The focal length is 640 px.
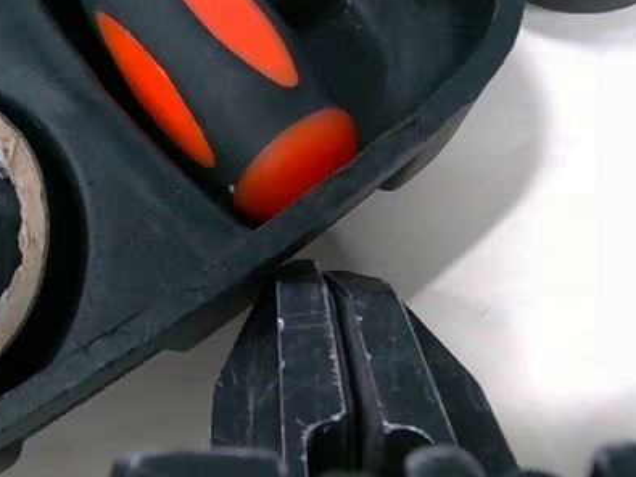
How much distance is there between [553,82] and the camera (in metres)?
0.13

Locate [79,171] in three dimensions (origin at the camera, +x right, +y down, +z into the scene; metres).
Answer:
(-0.037, -0.010, 0.097)

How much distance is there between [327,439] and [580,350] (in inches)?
2.31

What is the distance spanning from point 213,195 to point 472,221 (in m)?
0.05

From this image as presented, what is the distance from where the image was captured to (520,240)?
112 millimetres

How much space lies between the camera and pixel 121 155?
0.323ft

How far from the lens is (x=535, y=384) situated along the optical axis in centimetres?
10.4

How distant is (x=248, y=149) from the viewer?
0.09 metres

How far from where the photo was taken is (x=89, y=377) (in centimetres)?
7.2

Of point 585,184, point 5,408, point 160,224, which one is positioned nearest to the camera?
point 5,408

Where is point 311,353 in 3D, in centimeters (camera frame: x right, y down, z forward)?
(-0.1, 1.4, 7.6)

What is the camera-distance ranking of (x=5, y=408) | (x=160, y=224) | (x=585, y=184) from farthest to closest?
(x=585, y=184)
(x=160, y=224)
(x=5, y=408)

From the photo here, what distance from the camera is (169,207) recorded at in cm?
9.6

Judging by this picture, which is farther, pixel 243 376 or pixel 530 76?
pixel 530 76

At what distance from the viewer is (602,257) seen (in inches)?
4.41

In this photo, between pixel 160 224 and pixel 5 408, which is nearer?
pixel 5 408

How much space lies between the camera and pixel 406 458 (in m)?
0.06

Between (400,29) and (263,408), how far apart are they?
82 mm

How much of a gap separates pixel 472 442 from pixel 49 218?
0.217 ft

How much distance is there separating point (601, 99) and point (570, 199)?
2.3 centimetres

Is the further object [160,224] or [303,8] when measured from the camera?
[303,8]

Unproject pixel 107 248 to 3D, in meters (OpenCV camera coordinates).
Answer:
(-0.031, 0.001, 0.092)

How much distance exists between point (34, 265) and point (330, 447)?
46 millimetres
